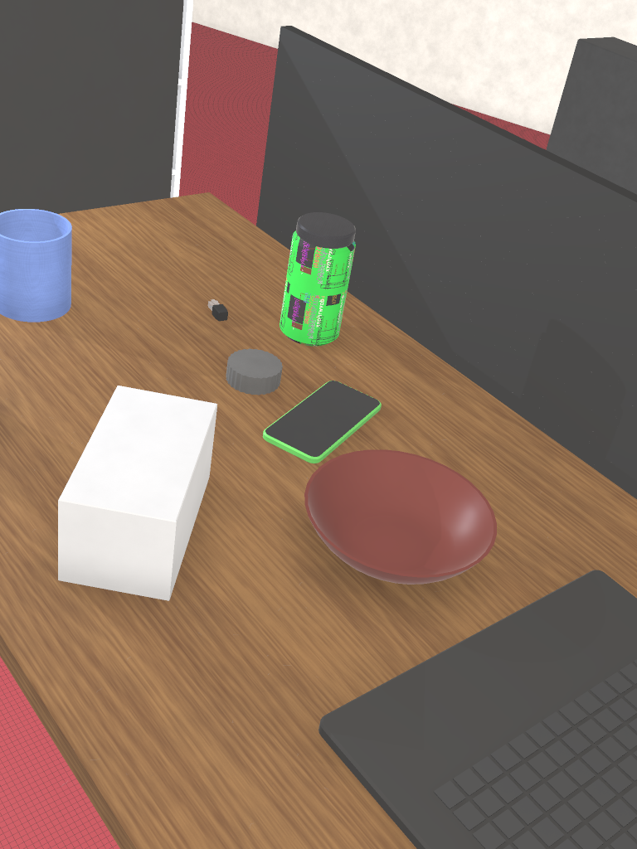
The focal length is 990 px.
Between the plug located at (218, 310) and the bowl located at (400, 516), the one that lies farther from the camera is the plug.
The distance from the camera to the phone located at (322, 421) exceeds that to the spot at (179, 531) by 24.5 cm.
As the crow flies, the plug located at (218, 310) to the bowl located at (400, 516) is 38.6 cm.
